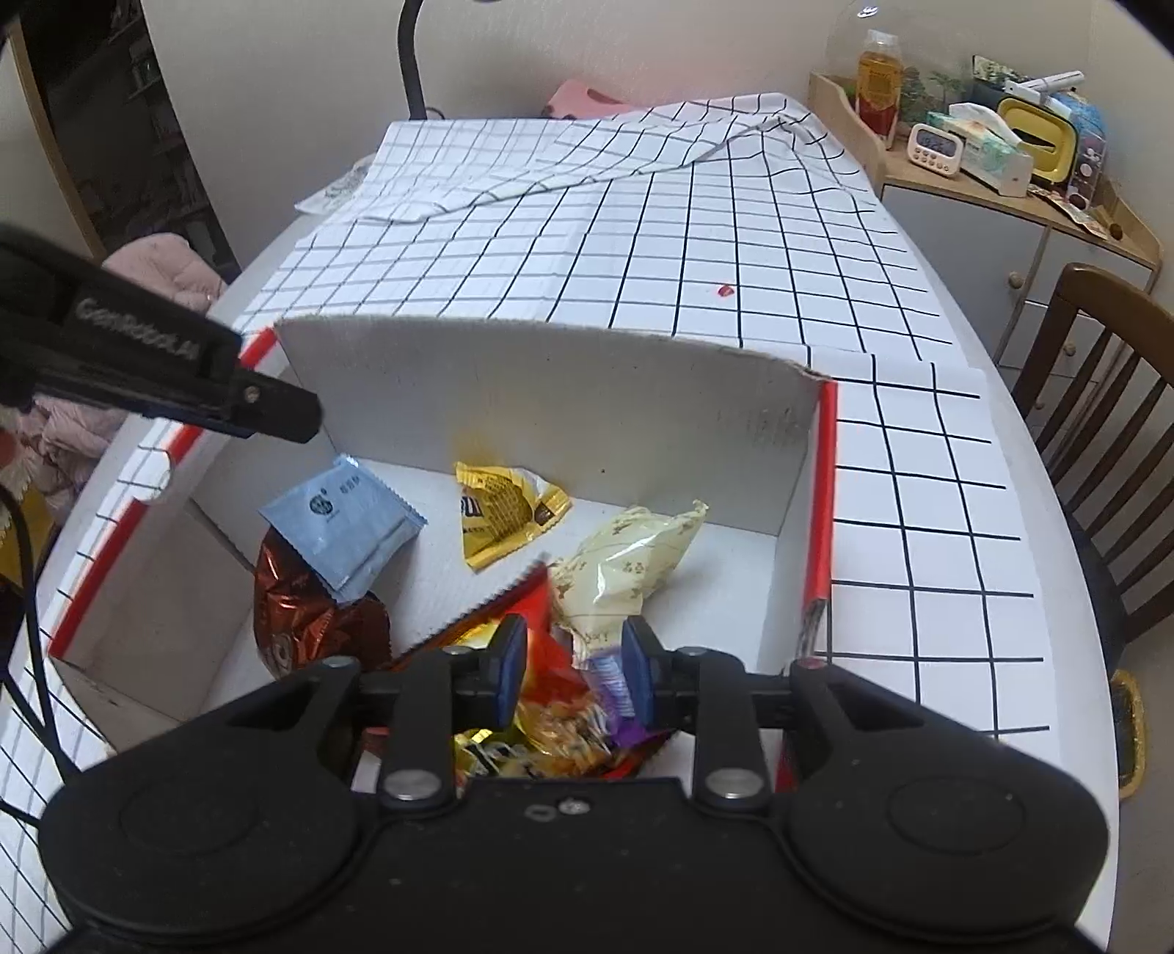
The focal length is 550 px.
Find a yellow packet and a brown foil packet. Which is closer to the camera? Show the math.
Yellow packet: pixel (507, 505), depth ≈ 26.8 cm
Brown foil packet: pixel (299, 627), depth ≈ 19.7 cm
Comparison: 19.7 < 26.8
Answer: brown foil packet
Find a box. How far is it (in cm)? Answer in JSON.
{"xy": [625, 419], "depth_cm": 24.3}
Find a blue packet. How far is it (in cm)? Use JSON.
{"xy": [344, 518], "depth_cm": 24.5}
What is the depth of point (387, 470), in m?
0.327
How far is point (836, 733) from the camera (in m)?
0.065
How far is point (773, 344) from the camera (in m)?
0.361
